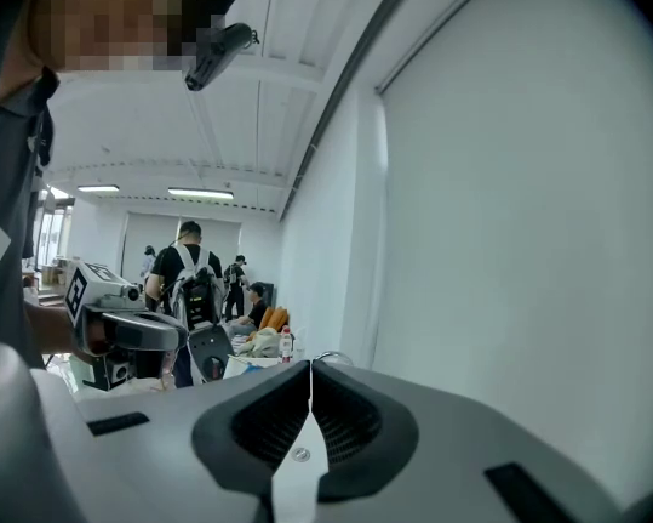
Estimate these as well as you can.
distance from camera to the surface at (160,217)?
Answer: Around 118 inches
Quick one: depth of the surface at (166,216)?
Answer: Around 120 inches
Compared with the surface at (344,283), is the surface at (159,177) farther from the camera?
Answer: Yes
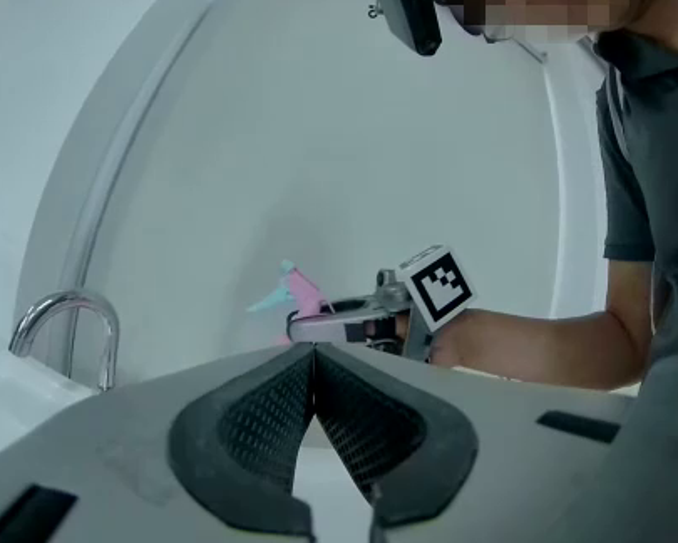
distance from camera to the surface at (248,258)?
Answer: Around 21 inches
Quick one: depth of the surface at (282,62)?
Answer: Around 20 inches
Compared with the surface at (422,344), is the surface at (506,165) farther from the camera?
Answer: Yes
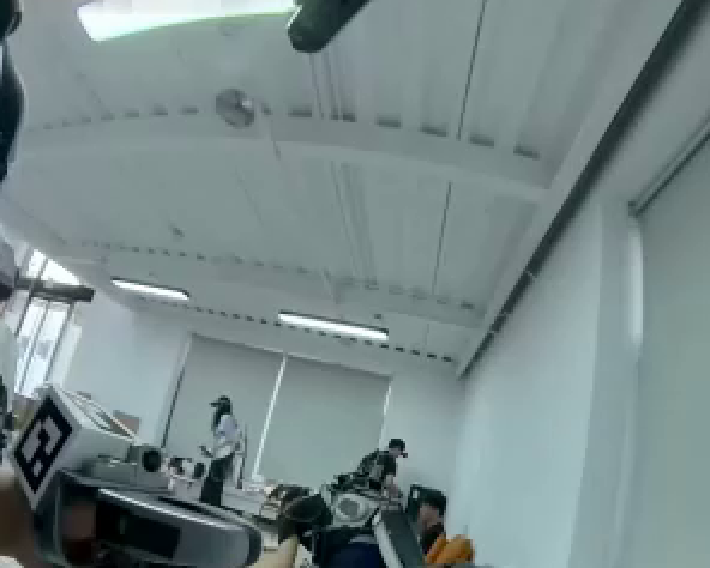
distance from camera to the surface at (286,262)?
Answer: Around 133 inches
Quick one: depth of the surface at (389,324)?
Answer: Around 151 inches
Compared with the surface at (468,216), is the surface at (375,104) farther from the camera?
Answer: No
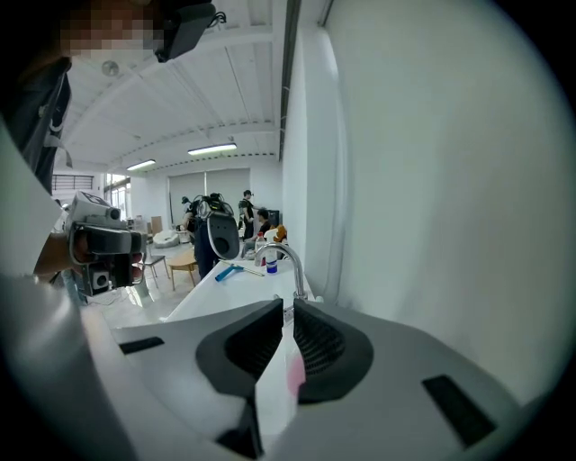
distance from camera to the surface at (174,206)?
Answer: Around 135 inches
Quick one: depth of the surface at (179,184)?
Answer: Around 131 inches
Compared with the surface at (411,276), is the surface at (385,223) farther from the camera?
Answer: Yes
